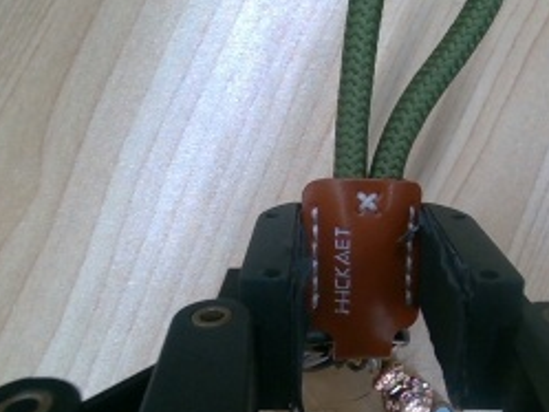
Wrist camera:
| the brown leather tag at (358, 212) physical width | 20 millimetres |
